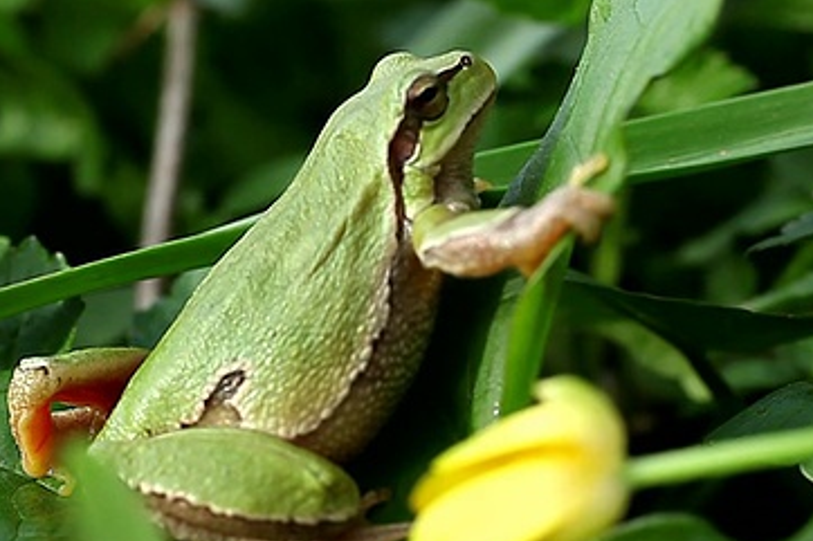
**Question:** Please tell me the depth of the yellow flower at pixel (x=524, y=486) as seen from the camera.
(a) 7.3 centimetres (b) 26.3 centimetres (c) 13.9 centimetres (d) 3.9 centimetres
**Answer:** c

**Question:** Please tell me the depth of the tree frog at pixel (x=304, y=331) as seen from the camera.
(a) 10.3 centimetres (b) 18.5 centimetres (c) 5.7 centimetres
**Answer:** b

